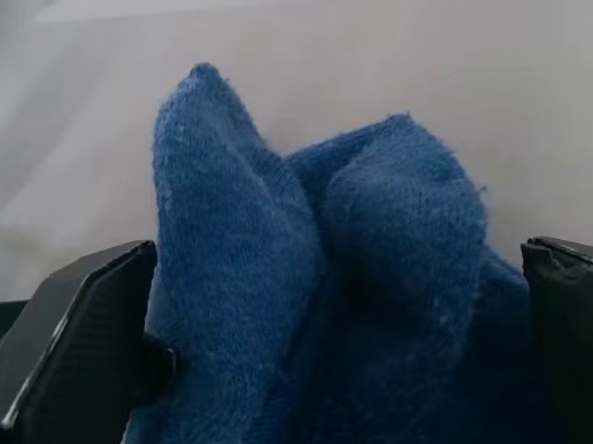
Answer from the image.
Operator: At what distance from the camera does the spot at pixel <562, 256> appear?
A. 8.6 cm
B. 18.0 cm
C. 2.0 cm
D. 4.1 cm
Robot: A. 8.6 cm
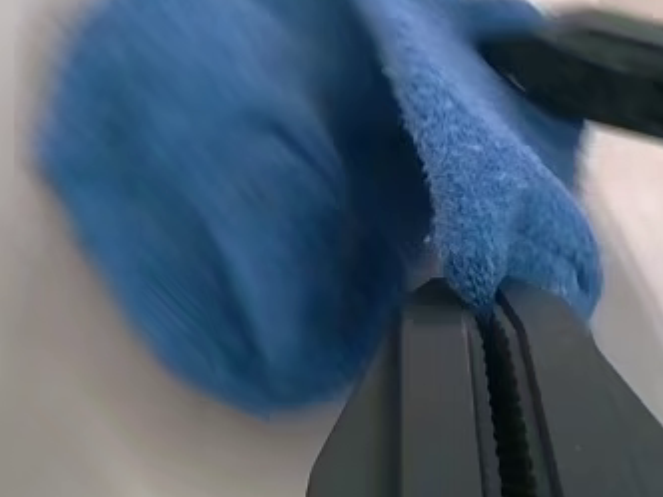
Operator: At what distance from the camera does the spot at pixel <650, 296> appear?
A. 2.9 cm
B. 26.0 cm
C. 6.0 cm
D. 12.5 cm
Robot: B. 26.0 cm
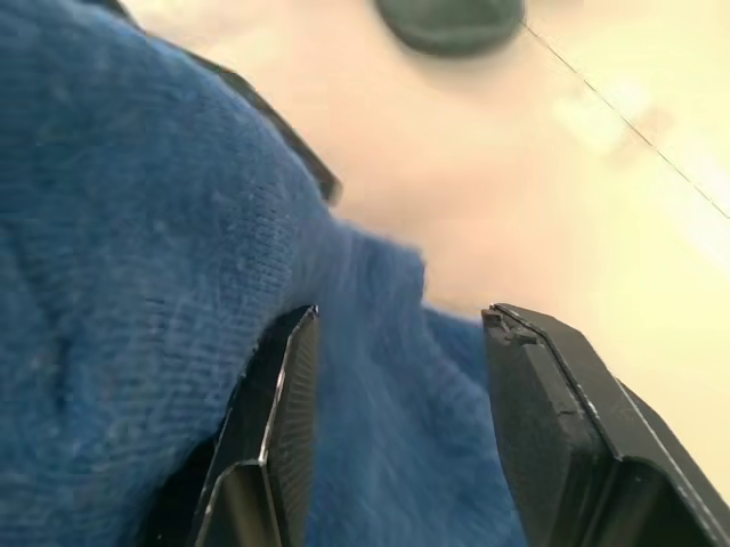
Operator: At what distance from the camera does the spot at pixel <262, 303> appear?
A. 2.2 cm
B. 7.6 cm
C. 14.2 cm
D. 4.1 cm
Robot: B. 7.6 cm
